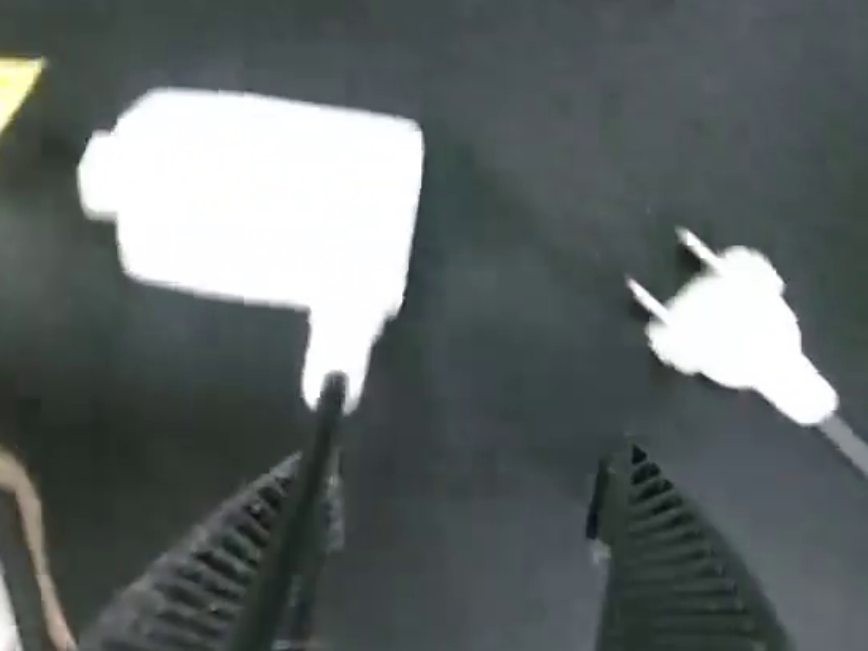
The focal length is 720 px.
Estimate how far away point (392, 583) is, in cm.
18.5
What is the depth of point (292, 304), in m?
0.147
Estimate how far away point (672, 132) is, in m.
0.128
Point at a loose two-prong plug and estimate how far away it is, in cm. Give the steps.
Position in the image: (730, 325)
Edge pixels: (716, 382), (769, 262)
Size in pixels = √((769 − 716)² + (382 − 262)²) = 131 px
Actual size ≈ 2.5 cm
Distance from the camera = focal length × actual size ÷ size in pixels = 720 × 2.5 ÷ 131 = 13.7 cm
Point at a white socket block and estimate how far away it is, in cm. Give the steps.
Position in the image: (257, 192)
Edge pixels: (116, 225), (407, 270)
Size in pixels = √((407 − 116)² + (270 − 225)²) = 294 px
Actual size ≈ 5.2 cm
Distance from the camera = focal length × actual size ÷ size in pixels = 720 × 5.2 ÷ 294 = 12.7 cm
